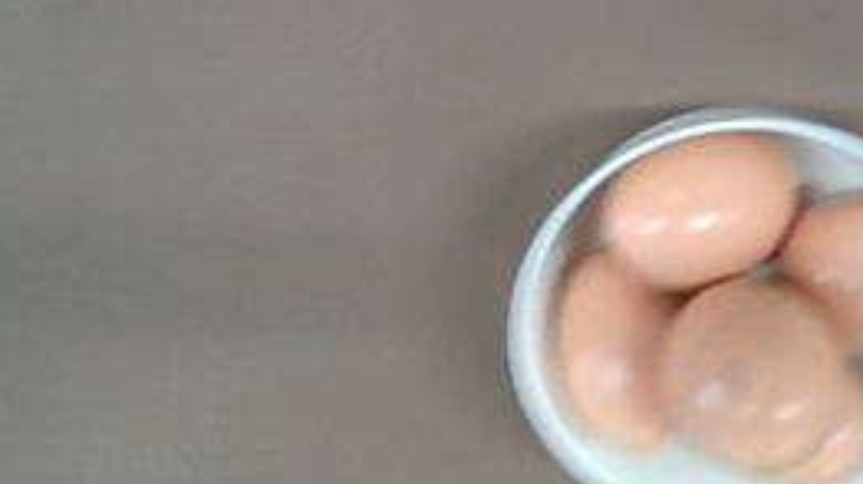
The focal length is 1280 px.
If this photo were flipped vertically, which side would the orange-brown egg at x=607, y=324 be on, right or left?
Right.

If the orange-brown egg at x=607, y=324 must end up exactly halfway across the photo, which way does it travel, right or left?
Left.

